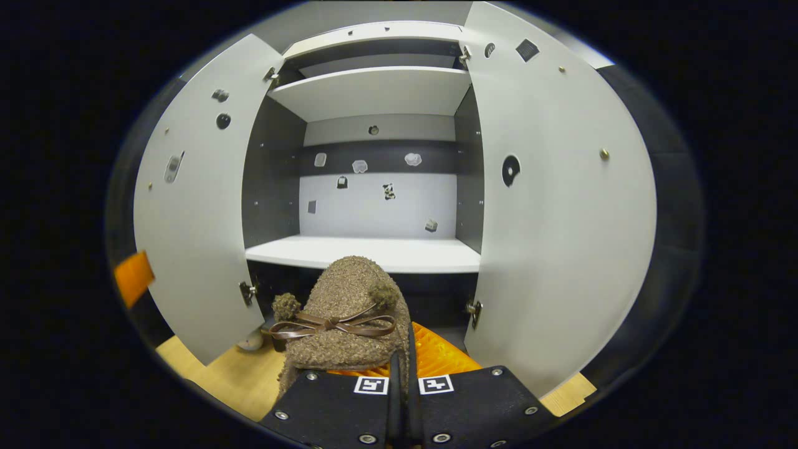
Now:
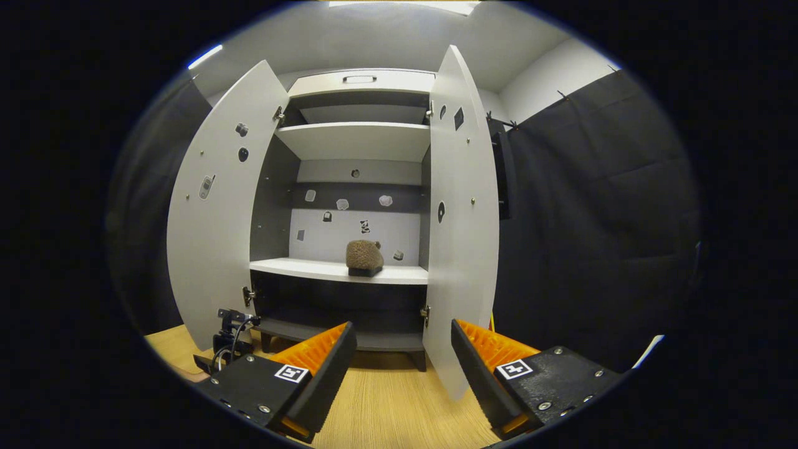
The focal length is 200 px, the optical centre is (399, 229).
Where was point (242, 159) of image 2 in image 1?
[222, 127]
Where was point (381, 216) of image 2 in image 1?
[409, 178]
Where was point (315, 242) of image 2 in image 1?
[330, 213]
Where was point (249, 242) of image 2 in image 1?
[242, 226]
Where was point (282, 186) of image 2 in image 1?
[284, 153]
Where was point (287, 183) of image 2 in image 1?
[291, 148]
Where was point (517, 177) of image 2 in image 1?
hidden
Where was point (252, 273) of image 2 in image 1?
[249, 264]
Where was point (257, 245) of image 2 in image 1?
[257, 225]
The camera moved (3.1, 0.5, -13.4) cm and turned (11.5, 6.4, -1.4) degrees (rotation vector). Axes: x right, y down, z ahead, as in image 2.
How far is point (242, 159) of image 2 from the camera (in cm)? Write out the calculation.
In image 1: (222, 127)
Lens distortion: too large to triangulate
Depth: about 34.0 cm
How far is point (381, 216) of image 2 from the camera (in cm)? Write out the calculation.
In image 1: (409, 178)
Lens distortion: too large to triangulate
Depth: about 74.3 cm
